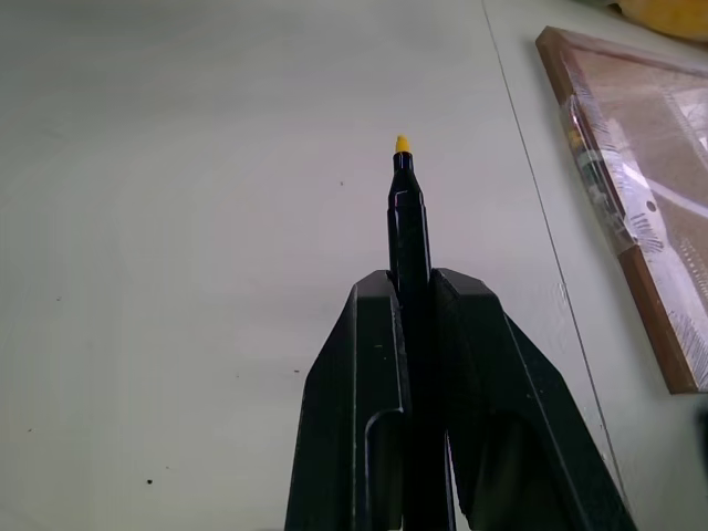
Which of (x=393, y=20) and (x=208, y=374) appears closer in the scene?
(x=208, y=374)

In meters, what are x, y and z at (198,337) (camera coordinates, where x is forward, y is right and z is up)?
(0.201, -0.070, -0.033)

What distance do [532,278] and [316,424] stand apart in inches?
10.20

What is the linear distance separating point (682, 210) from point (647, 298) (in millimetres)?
118

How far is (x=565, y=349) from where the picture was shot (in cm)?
26.8

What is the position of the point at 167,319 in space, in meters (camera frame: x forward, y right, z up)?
(0.200, -0.084, -0.024)

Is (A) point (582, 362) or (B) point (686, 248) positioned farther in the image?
(B) point (686, 248)

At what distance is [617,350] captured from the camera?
0.917 feet

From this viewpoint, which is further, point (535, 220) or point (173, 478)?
point (535, 220)

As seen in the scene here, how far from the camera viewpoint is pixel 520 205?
315mm

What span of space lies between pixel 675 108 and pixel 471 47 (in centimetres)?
21.5

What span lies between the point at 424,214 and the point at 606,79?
40.2cm

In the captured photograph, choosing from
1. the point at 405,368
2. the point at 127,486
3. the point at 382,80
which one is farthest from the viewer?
the point at 382,80

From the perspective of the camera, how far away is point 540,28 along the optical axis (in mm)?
433

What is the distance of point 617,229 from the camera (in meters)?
0.313

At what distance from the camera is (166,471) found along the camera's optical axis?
0.173m

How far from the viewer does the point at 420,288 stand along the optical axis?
93 mm

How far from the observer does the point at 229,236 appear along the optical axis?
22.9 cm

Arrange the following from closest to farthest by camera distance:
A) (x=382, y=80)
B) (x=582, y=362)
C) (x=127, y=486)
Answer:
(x=127, y=486), (x=582, y=362), (x=382, y=80)

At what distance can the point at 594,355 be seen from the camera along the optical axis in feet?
0.894

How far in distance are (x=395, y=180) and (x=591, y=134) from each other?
0.313 meters

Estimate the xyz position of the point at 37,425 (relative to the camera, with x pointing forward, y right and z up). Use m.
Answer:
(0.167, -0.121, -0.062)
